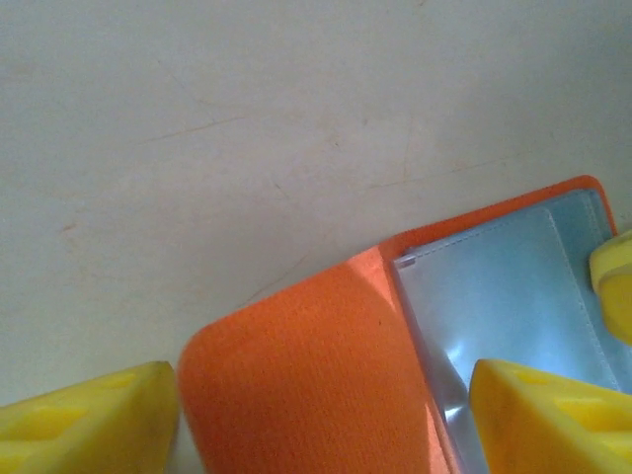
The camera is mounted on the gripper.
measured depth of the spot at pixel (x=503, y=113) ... 12.0cm
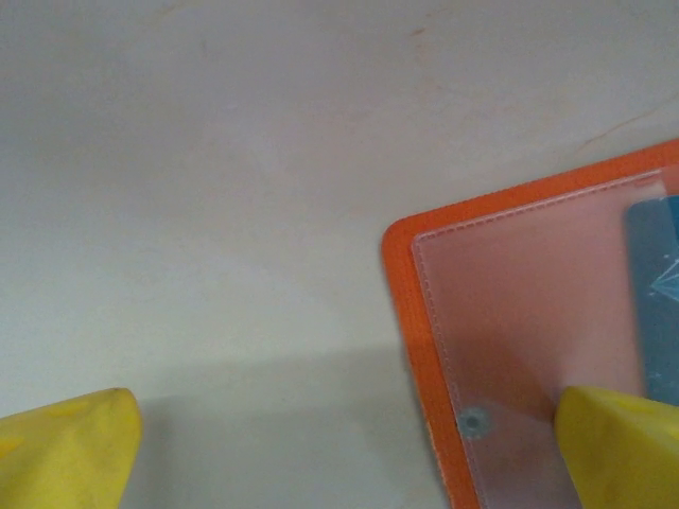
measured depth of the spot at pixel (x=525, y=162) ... 9.5cm
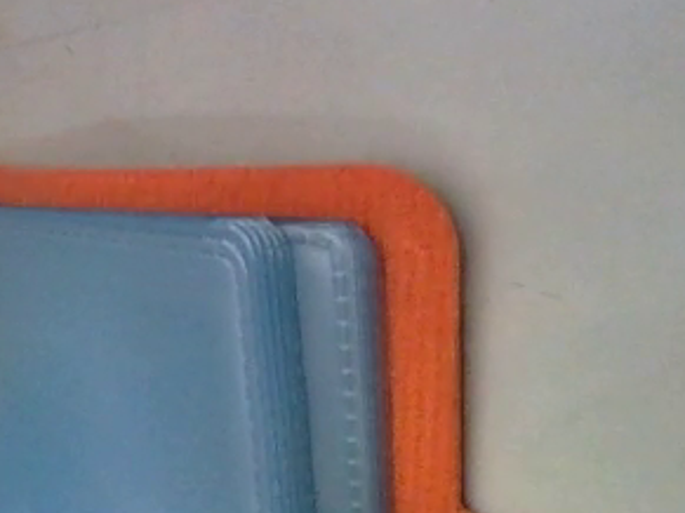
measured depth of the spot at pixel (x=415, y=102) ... 8.0cm
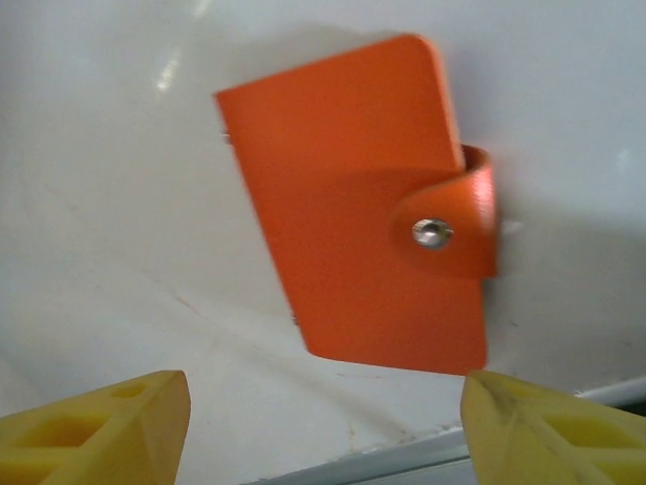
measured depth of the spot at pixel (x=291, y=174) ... 12.4cm
